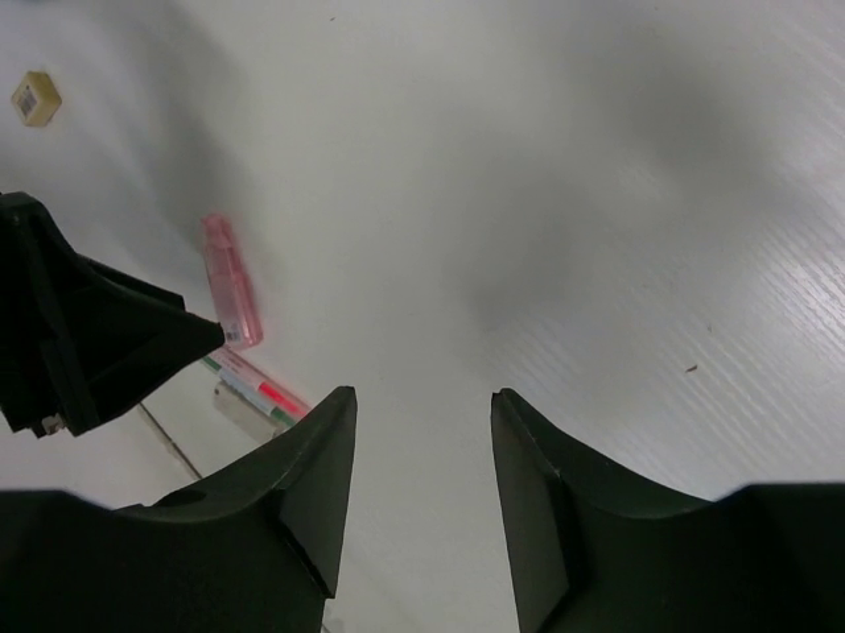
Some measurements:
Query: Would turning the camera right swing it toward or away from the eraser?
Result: away from
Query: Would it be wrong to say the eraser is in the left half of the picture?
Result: no
